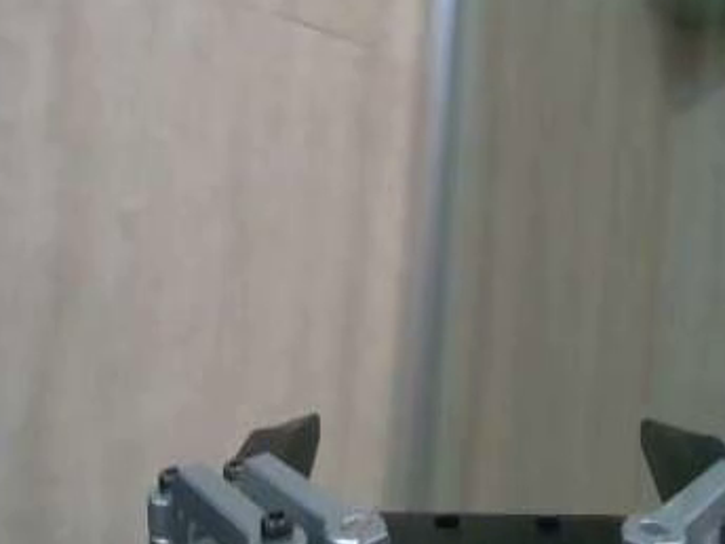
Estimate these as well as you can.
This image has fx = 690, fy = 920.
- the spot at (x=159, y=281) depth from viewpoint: 0.584m
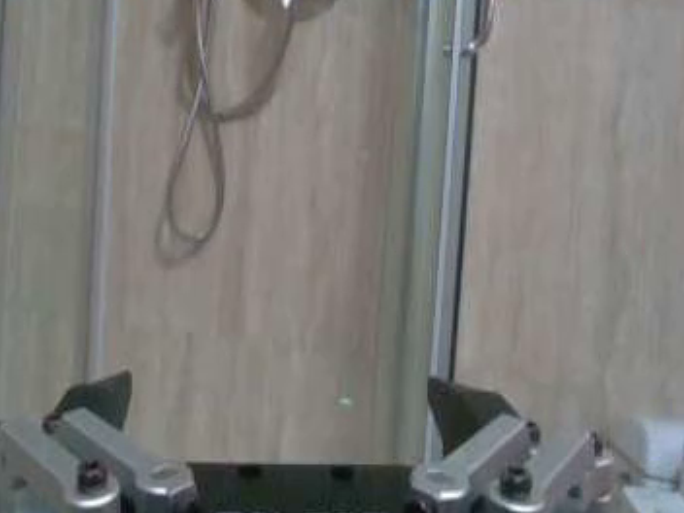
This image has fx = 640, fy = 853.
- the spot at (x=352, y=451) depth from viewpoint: 1.266m
